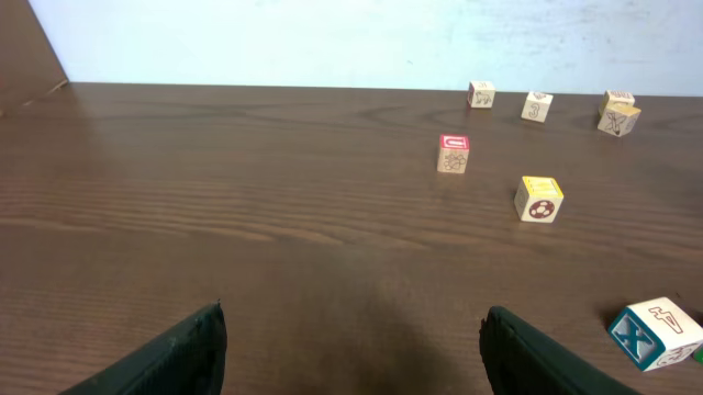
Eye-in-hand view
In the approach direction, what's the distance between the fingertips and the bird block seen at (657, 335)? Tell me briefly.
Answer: Around 0.079 meters to go.
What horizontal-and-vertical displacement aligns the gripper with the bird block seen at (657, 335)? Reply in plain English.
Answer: 0.176 meters to the right and 0.089 meters down to line up with the bird block seen at (657, 335).
